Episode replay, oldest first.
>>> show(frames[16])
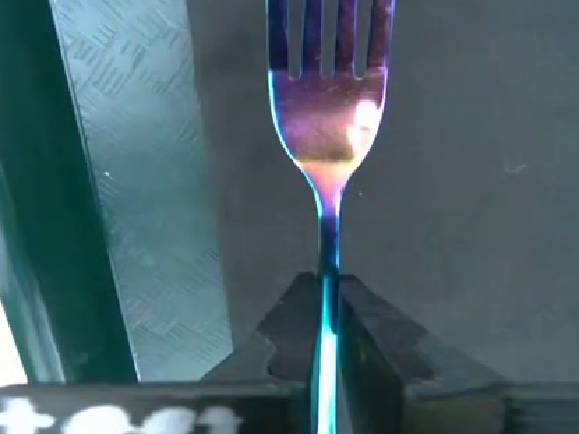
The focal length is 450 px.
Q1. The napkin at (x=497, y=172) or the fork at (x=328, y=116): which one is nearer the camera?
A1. The fork

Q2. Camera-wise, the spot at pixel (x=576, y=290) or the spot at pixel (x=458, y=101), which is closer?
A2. The spot at pixel (x=458, y=101)

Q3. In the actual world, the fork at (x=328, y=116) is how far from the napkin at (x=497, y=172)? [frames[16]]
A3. About 61 mm

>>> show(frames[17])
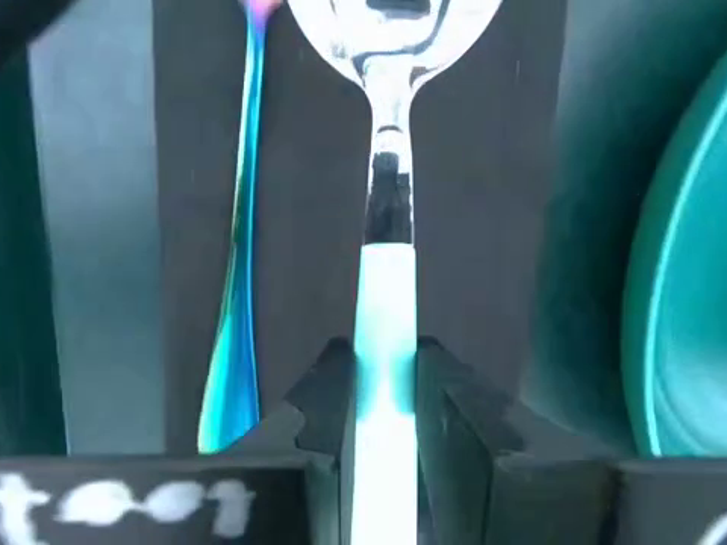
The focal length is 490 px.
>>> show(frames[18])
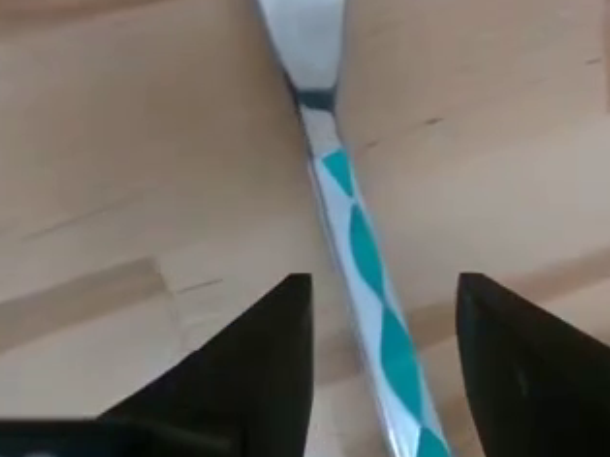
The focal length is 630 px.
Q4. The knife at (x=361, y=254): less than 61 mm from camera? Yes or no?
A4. No

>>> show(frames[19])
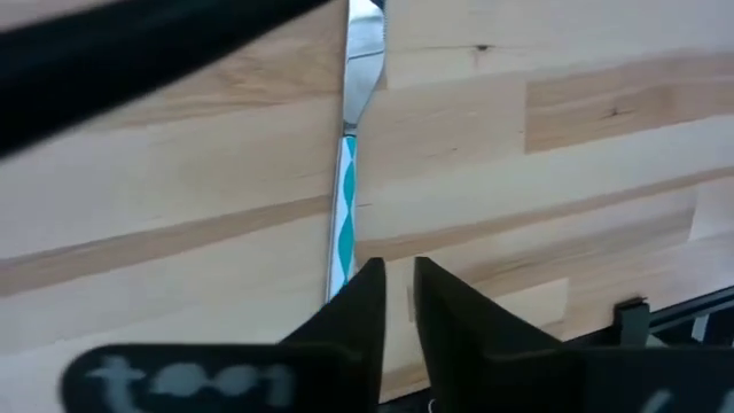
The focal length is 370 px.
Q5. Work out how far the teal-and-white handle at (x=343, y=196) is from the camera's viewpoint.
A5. About 176 mm

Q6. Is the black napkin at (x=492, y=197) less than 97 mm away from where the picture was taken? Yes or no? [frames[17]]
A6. No

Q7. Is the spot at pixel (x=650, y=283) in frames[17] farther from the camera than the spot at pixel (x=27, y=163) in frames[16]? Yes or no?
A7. Yes

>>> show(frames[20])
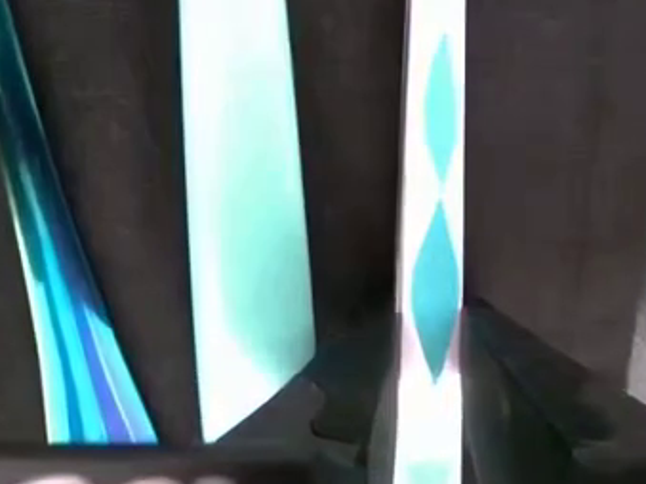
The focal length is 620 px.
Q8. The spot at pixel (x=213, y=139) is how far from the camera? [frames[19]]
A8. About 154 mm

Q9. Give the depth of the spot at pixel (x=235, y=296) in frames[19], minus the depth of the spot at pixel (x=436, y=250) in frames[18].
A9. 46 mm

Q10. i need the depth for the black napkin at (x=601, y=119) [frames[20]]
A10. About 108 mm

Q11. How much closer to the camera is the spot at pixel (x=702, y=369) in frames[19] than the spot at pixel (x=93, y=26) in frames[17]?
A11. 91 mm

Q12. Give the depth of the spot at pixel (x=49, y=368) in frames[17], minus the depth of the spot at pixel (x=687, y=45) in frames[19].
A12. -72 mm

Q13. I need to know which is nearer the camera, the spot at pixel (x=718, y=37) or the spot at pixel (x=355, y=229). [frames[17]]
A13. The spot at pixel (x=355, y=229)

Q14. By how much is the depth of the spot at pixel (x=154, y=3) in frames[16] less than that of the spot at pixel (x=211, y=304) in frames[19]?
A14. 67 mm

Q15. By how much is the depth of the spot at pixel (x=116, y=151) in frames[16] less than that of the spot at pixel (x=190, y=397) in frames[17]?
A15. 35 mm

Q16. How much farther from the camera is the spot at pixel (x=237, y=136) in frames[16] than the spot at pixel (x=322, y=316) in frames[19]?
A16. 51 mm

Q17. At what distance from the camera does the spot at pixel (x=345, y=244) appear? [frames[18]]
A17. About 122 mm

